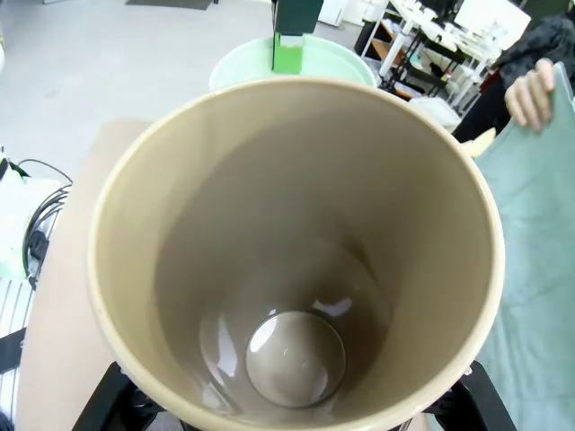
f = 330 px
1. Range to the spot at column 111, row 36? Answer in meters.
2.08
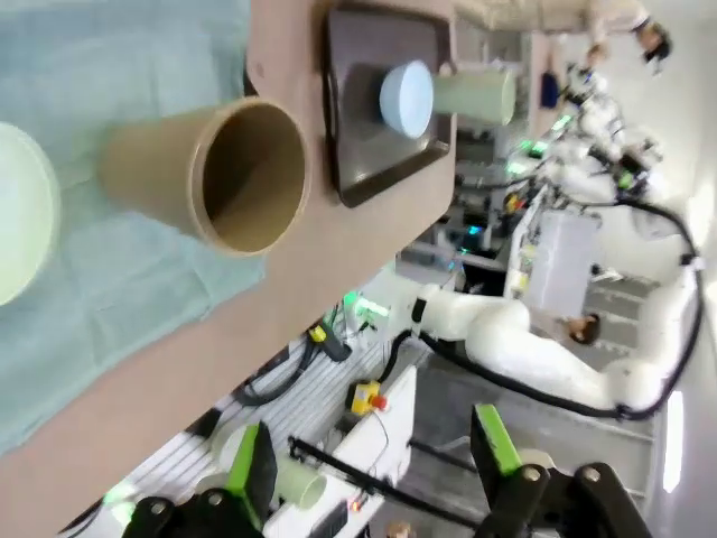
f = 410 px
2. Range to the spot at column 331, row 72? Answer in meters.
0.47
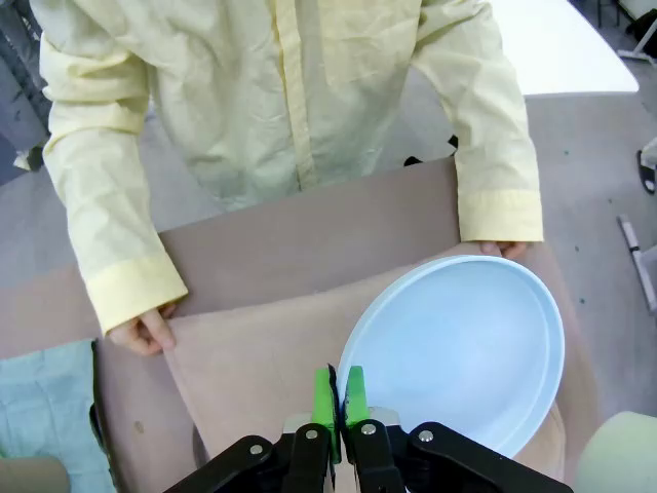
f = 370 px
3. Range to the spot at column 582, row 441? Answer in meters.
0.40
